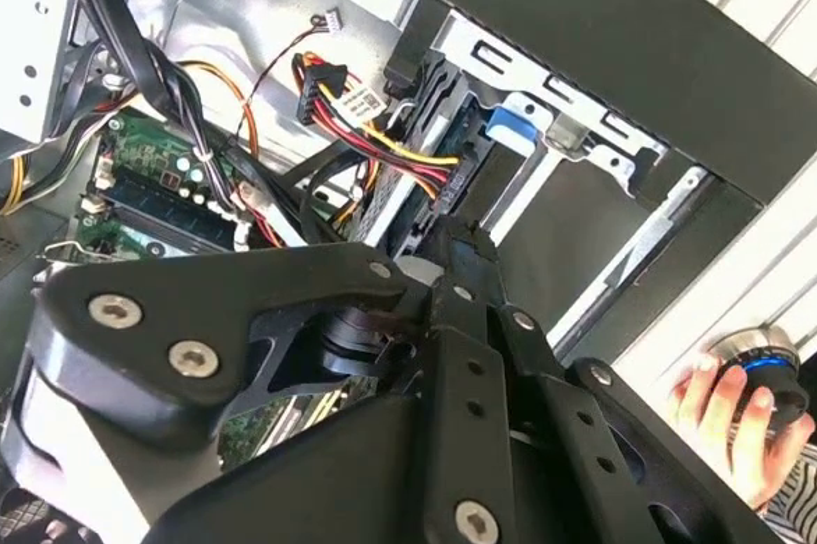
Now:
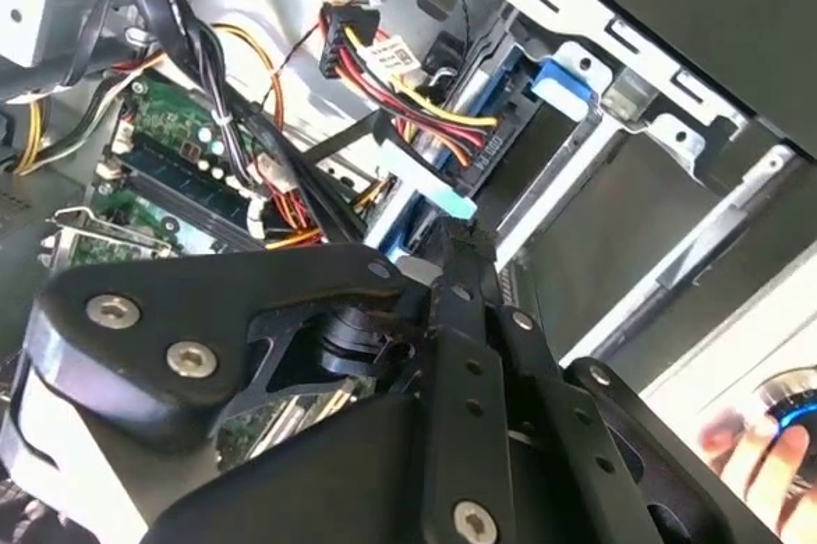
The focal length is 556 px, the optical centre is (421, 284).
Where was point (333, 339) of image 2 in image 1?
moved
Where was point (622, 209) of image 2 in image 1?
[575, 209]
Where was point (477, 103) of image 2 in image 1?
[439, 139]
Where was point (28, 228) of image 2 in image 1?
[21, 266]
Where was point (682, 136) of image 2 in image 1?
[615, 161]
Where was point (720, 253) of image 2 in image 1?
[654, 257]
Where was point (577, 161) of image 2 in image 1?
[531, 184]
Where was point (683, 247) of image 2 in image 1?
[624, 253]
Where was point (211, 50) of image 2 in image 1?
[188, 94]
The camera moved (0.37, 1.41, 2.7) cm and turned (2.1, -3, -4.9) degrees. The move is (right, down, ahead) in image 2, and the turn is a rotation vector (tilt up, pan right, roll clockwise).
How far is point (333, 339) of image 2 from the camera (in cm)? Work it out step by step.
Match in image 1: it moved, so can't triangulate
Depth ≈ 10.8 cm
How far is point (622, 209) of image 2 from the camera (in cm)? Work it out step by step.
Match in image 1: (575, 209)
Lens distortion: small
Corrected for the turn = (575, 209) rotated by (-2.1, 3, 4.9) degrees = (611, 243)
Disparity in y = 243 - 209 = 34 px
Pixels from centre = 243 - 284 = -41 px
Depth = (focal length * move down - pixels from centre * move ahead) / disparity = (556 * 1.41 - (-41) * 2.7) / 34 = (783.96 - (-110.7)) / 34 = 894.66 / 34 = 26.3 cm
